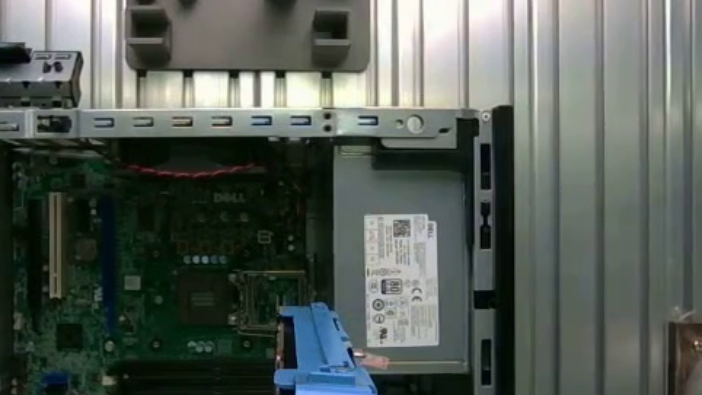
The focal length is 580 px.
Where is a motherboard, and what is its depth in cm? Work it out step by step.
Position in the image: (155, 276)
Edge pixels: (15, 298), (309, 298)
Apparent span = 309 - 15 = 294 px
True span ≈ 24.1 cm
Depth = focal length · true span / apparent span = 580 · 24.1 / 294 = 47.5 cm
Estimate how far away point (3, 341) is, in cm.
46.0
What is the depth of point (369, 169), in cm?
33.6
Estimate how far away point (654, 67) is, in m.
0.50
